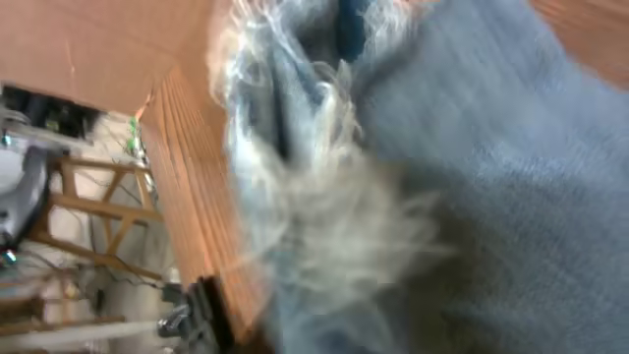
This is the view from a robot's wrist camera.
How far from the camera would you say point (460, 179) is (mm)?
220 mm.
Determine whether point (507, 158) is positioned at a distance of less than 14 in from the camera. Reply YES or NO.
YES.
